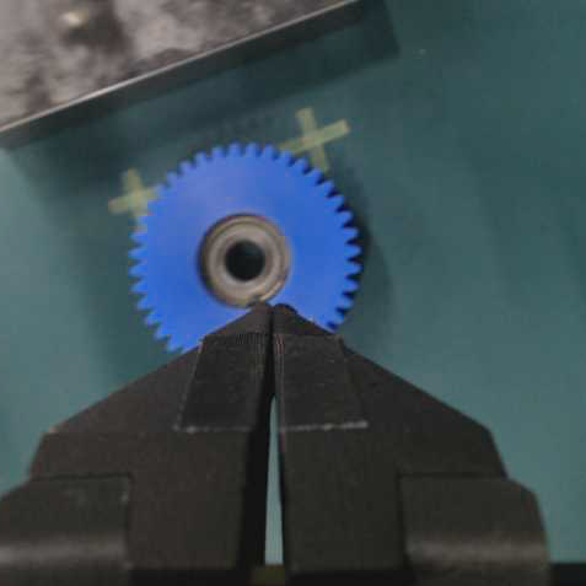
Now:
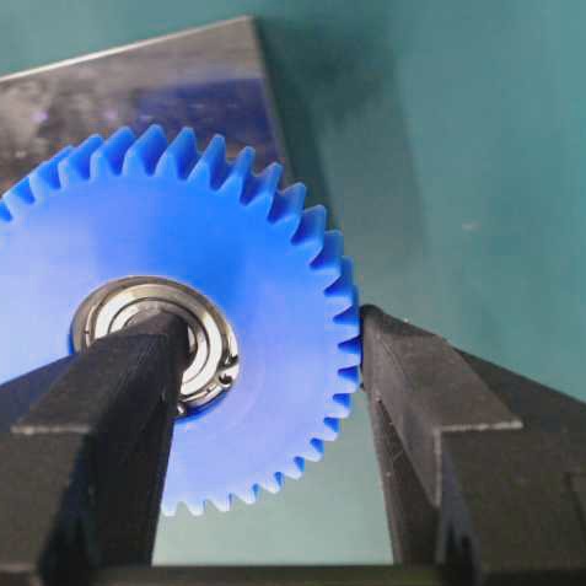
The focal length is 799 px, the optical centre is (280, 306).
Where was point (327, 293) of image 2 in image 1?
moved
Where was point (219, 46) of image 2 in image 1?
out of view
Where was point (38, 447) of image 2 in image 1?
on the gripper
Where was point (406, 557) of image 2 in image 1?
on the gripper
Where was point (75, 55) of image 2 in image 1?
out of view
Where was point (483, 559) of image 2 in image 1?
on the gripper
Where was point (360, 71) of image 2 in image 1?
out of view
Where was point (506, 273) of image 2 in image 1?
out of view
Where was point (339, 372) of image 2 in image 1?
moved
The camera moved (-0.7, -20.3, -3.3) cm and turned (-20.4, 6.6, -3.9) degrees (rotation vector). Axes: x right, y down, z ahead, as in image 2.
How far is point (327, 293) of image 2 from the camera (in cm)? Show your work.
Match in image 1: it moved, so can't triangulate
Depth ≈ 15.4 cm
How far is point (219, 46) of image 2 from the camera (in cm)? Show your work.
Match in image 1: out of view, so can't triangulate
Depth ≈ 22.1 cm
